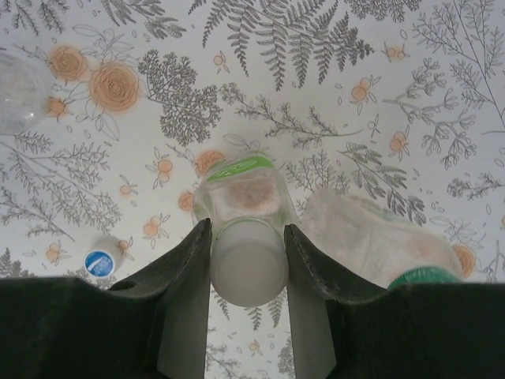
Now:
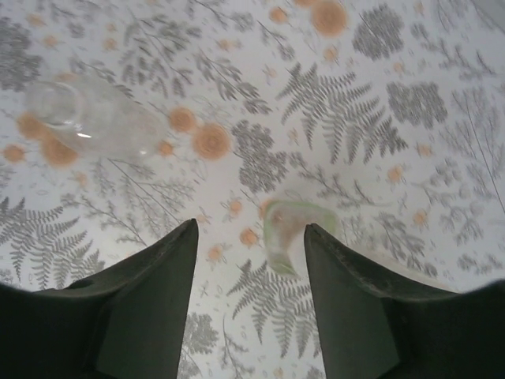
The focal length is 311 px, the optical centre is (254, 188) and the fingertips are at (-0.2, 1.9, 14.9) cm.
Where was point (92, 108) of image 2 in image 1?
out of view
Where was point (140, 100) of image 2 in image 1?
[2, 44]
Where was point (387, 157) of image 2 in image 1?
[348, 70]
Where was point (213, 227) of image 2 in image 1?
[142, 198]
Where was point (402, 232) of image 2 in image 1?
[378, 164]
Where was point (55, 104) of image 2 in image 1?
out of view
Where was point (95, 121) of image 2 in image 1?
out of view
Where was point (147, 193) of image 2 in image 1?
[48, 170]
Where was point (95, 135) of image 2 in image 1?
out of view
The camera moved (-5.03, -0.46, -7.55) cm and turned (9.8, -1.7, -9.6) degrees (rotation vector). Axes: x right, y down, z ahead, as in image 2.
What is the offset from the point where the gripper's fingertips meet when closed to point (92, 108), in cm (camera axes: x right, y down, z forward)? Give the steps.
Match in image 1: out of view, so can't triangulate
Estimated depth ~ 22.3 cm
Right of the camera = (x - centre x) * depth / focal length = (92 - 254) * 22.3 / 311 = -11.6 cm
Down from the camera = (y - centre y) * depth / focal length = (108 - 188) * 22.3 / 311 = -5.7 cm
Offset = (right, down, depth) - fingertips = (-11.6, -5.7, 22.3) - (-0.2, 1.9, 14.9) = (-11.4, -7.6, 7.4) cm
Between the fingers? no
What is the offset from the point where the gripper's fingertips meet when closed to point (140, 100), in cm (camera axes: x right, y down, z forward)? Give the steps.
Match in image 1: (2, 44)
Lens distortion: small
Corrected for the turn = (2, 44) rotated by (-9.8, 1.7, 9.6) degrees = (54, 72)
Parallax in x = 54 - 140 = -86 px
Pixels from centre = 54 - 254 = -200 px
Depth = (focal length * move right - pixels from centre * move ahead) / parallax = (311 * (-5.03) - (-200) * (-7.55)) / (-86) = (-1564.33 - 1510) / (-86) = -3074.33 / (-86) = 35.7 cm
Right of the camera = (x - centre x) * depth / focal length = (140 - 254) * 35.7 / 311 = -13.1 cm
Down from the camera = (y - centre y) * depth / focal length = (100 - 188) * 35.7 / 311 = -10.1 cm
Offset = (right, down, depth) - fingertips = (-13.1, -10.1, 35.7) - (-0.2, 1.9, 14.9) = (-12.9, -12.0, 20.8) cm
Between the fingers? no
